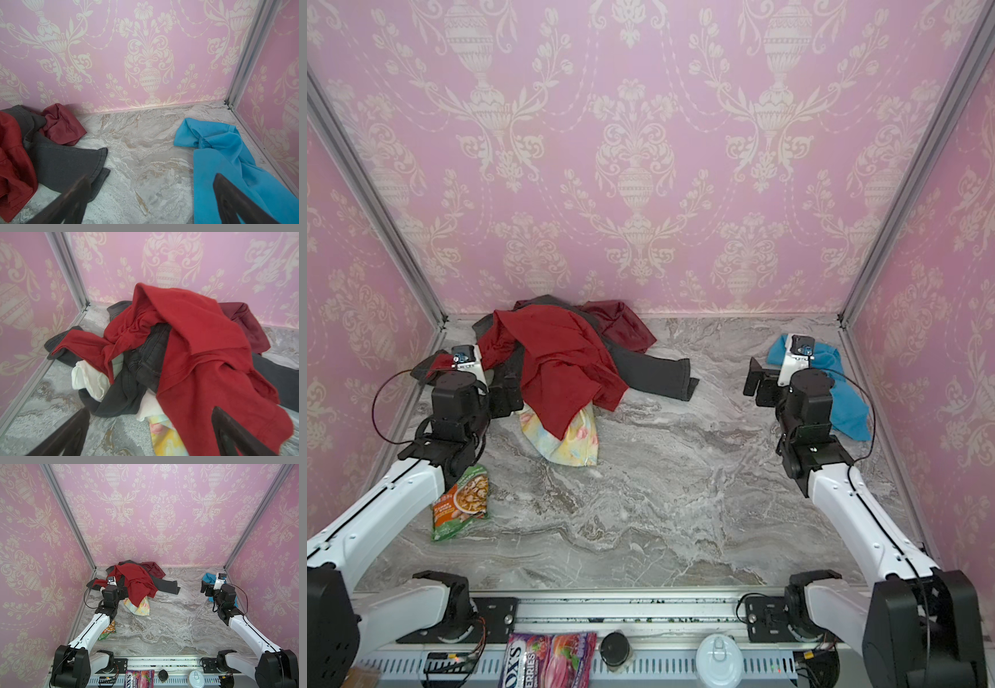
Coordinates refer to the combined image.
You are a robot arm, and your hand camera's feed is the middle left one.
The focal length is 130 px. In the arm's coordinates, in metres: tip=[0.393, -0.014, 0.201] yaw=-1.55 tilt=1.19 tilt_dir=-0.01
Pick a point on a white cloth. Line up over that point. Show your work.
White cloth: pixel (88, 379)
Going straight down, the gripper lands at: (142, 441)
Offset right in the picture ≈ -0.103 m
Offset up in the picture ≈ 0.082 m
Picture right, in the arm's axes = (cos(yaw), sin(yaw)) = (cos(-1.55), sin(-1.55)) = (0.021, -1.000)
Picture up, in the arm's axes = (-sin(yaw), cos(yaw)) = (1.000, 0.021)
Move = offset right × picture right + offset up × picture up = -0.103 × (0.021, -1.000) + 0.082 × (1.000, 0.021) = (0.080, 0.105) m
Goal = tip + move = (0.393, -0.014) + (0.080, 0.105) = (0.473, 0.091) m
Length of the move = √(0.080² + 0.105²) = 0.132 m
Lined up before moving (within 0.02 m)? 0.132 ≥ 0.02, so no
